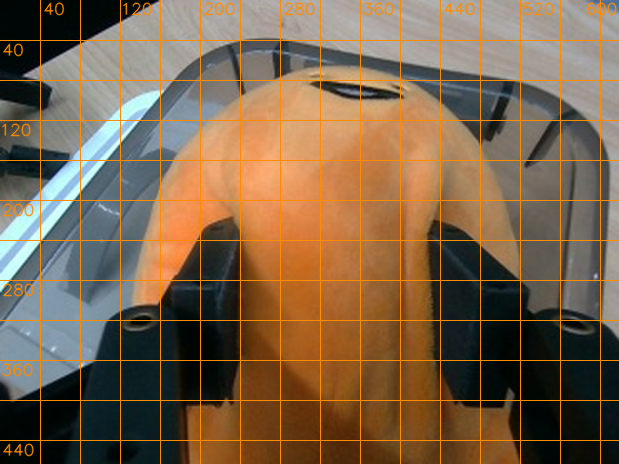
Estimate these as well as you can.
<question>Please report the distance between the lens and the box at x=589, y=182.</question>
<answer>136 millimeters</answer>
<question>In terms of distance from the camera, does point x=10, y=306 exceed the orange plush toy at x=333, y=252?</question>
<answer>yes</answer>
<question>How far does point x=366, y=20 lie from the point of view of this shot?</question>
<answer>399 millimeters</answer>
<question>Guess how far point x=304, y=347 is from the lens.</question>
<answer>89 millimeters</answer>
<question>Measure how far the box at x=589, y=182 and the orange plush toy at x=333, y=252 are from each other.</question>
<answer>98 millimeters</answer>
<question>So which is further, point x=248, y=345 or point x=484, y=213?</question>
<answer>point x=484, y=213</answer>
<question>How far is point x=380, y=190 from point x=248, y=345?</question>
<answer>43 millimeters</answer>
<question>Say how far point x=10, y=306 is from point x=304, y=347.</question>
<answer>103 millimeters</answer>
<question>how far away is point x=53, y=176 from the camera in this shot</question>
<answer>316 millimeters</answer>
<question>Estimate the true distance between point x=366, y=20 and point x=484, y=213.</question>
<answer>347 millimeters</answer>
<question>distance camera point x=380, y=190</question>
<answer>90 millimeters</answer>
